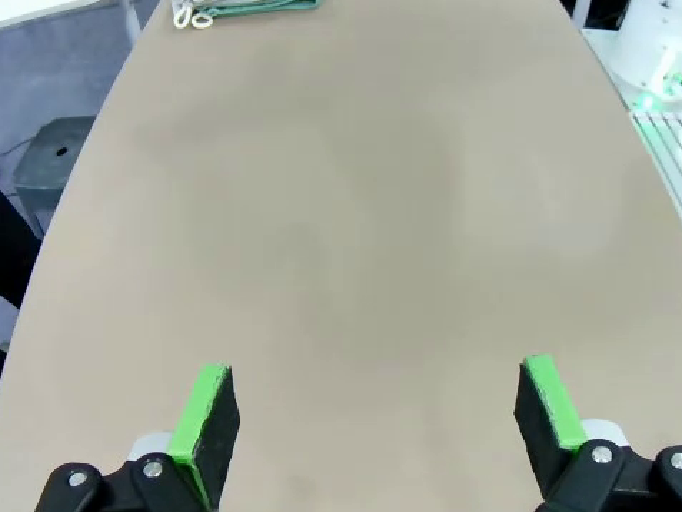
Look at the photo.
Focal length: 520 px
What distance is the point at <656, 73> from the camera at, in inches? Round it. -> 27 in
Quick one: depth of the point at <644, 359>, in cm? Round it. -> 34 cm
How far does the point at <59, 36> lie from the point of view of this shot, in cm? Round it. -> 242 cm
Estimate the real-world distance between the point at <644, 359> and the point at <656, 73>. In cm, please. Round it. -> 57 cm
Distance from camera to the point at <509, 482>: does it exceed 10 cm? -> yes
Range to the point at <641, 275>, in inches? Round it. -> 15 in
